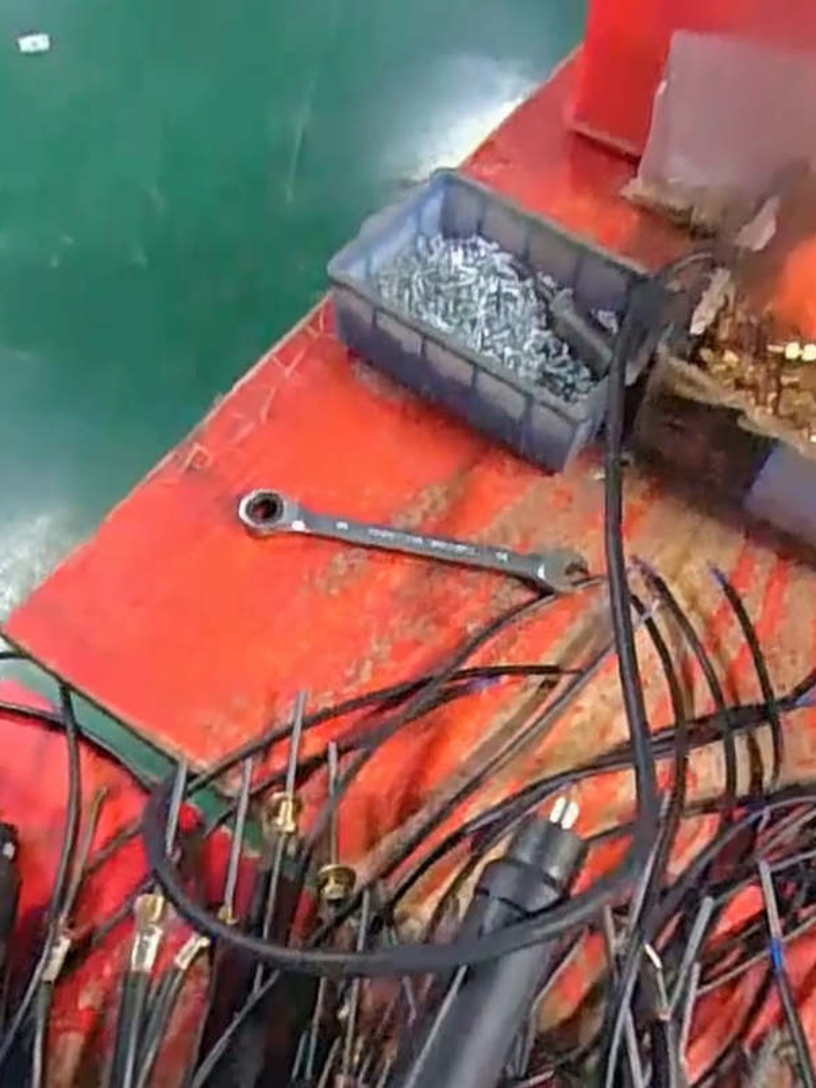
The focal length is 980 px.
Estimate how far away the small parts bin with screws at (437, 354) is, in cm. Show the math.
Opposite edges: (332, 257), (605, 405)
Physical size parallel to the image plane ≈ 15.0 cm
Size in the image = √((605 - 332)² + (405 - 257)²) = 311 px
Distance from the camera = focal length · physical size / size in the image = 980 · 15.0 / 311 = 47.3 cm
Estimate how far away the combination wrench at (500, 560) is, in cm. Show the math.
Opposite edges: (237, 507), (592, 577)
Physical size parallel to the image plane ≈ 15.9 cm
Size in the image = √((592 - 237)² + (577 - 507)²) = 362 px
Distance from the camera = focal length · physical size / size in the image = 980 · 15.9 / 362 = 43.0 cm
